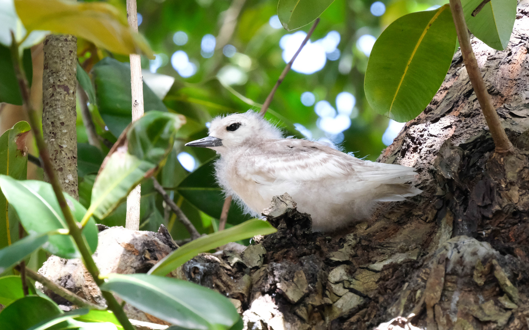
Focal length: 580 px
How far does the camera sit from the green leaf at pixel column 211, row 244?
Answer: 19.5 inches
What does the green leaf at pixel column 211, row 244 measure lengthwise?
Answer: 4.3 inches
